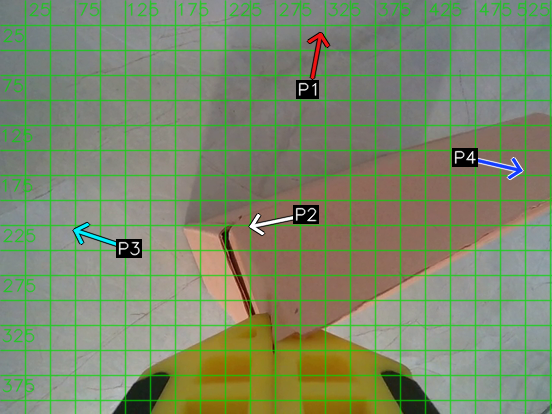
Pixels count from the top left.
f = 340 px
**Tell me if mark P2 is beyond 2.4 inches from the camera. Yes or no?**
yes

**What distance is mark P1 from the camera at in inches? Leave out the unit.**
8.6

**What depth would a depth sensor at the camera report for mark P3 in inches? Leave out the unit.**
6.7

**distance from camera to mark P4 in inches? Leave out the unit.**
5.0

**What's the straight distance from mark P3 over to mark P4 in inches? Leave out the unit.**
7.9

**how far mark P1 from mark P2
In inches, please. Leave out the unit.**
6.8

